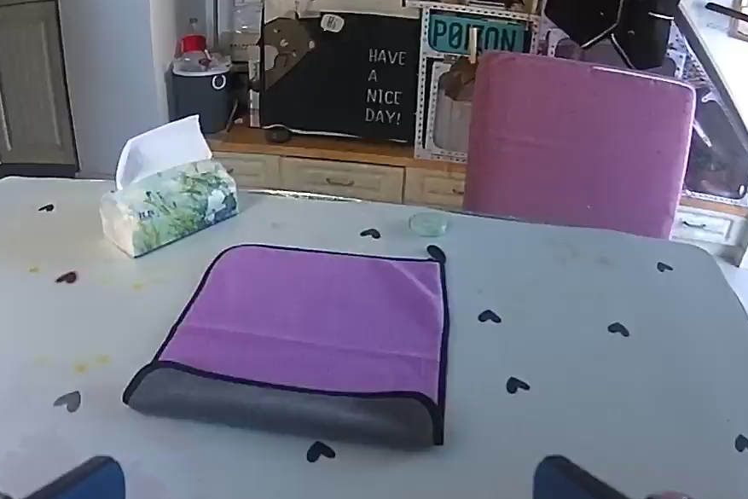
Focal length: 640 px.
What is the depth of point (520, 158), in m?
1.99
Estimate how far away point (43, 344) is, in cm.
66.4
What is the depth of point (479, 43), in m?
2.05
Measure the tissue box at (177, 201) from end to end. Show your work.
Real size ≈ 19.3 cm
Edges: (104, 231), (233, 179)
Size in the image = √((233 - 104)² + (231 - 179)²) = 139 px
